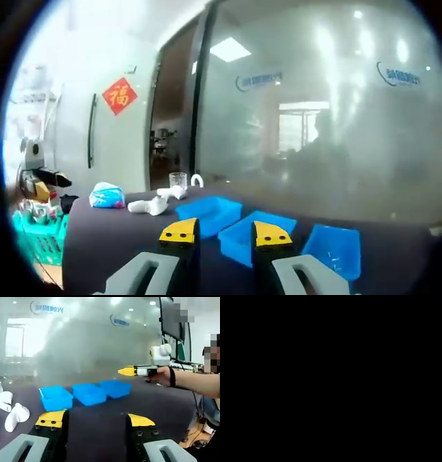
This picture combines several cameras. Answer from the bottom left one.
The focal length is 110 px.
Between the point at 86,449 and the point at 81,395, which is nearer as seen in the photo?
the point at 86,449

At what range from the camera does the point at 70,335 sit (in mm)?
683

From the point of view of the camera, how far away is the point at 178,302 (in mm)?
1634

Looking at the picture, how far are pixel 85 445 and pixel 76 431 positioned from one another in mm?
71

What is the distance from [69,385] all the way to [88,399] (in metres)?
0.334

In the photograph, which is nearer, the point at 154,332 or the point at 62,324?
the point at 62,324

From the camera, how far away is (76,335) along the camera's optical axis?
2.317ft

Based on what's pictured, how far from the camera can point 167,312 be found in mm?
722

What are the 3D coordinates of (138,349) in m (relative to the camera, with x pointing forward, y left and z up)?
(1.101, -0.301, 0.300)

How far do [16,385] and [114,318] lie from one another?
3.022 feet

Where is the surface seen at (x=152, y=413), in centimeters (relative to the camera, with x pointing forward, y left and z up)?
(42.9, -17.8, -14.4)

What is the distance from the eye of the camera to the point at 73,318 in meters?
0.665

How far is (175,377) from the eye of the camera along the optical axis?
35.2 cm

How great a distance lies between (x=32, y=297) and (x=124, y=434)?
903 mm

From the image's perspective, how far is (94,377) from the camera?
0.852 meters

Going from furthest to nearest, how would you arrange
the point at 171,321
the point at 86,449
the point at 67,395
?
the point at 171,321 → the point at 67,395 → the point at 86,449

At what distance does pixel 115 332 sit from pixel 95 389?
560 mm

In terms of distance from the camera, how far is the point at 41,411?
0.372 m

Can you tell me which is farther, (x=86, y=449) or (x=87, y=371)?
(x=87, y=371)

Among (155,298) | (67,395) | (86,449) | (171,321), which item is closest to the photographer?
(86,449)

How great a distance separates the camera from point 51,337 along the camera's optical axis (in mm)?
612

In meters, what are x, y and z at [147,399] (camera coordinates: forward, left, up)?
(0.589, -0.209, -0.115)

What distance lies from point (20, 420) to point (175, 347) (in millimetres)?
1475
